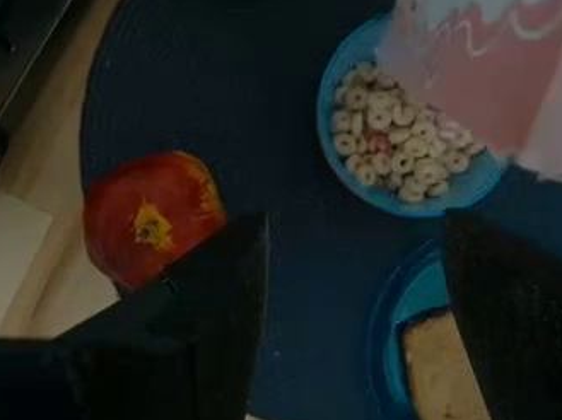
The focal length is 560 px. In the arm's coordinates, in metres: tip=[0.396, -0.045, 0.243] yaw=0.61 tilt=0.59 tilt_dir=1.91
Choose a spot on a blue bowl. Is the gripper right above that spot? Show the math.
Blue bowl: pixel (470, 186)
Spot straight below the gripper: (261, 254)
Offset right in the picture ≈ 0.115 m
Offset up in the picture ≈ 0.038 m
Picture right, in the arm's axes = (cos(yaw), sin(yaw)) = (cos(0.61), sin(0.61)) = (0.820, 0.573)
Picture up, in the arm's axes = (-sin(yaw), cos(yaw)) = (-0.573, 0.820)
Move = offset right · picture right + offset up · picture up = 0.115 · (0.820, 0.573) + 0.038 · (-0.573, 0.820) = (0.073, 0.097) m
New position = tip + move = (0.396, -0.045) + (0.073, 0.097) = (0.469, 0.052) m
Length of the move = √(0.073² + 0.097²) = 0.121 m
Lined up (within 0.02 m)? 0.121 ≥ 0.02, so no
